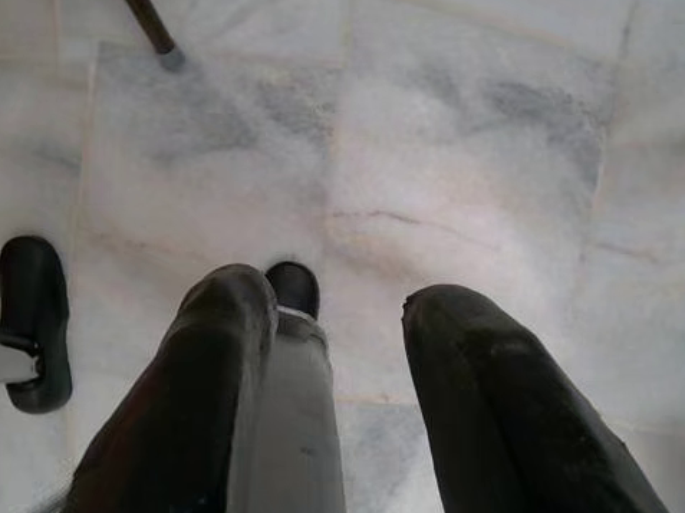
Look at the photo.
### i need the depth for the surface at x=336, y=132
About 631 mm

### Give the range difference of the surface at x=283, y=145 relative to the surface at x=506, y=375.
About 562 mm

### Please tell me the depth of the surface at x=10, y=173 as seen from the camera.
About 622 mm

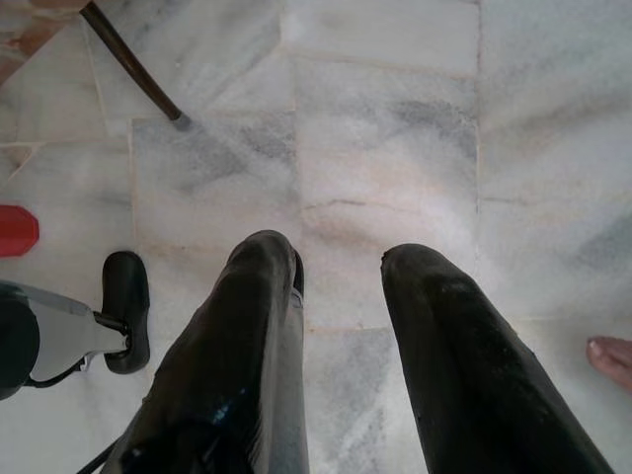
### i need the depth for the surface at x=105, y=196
About 655 mm

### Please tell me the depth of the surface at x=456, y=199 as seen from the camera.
About 634 mm

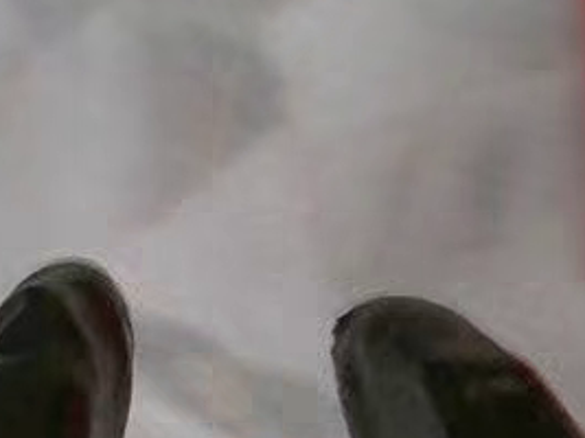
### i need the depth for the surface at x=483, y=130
About 875 mm

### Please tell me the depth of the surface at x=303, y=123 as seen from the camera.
About 949 mm

